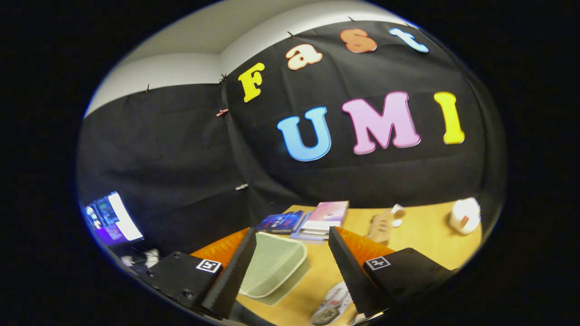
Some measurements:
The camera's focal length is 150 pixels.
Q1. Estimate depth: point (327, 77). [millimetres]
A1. Approx. 659 mm

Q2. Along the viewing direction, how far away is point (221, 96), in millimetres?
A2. Approx. 1167 mm

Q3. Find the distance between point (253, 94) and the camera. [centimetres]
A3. Approx. 99.5 cm

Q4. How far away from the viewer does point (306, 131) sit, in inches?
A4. Approx. 33.8 in

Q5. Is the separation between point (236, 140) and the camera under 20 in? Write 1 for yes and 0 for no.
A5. 0

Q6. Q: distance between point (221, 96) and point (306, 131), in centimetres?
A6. Approx. 101.3 cm

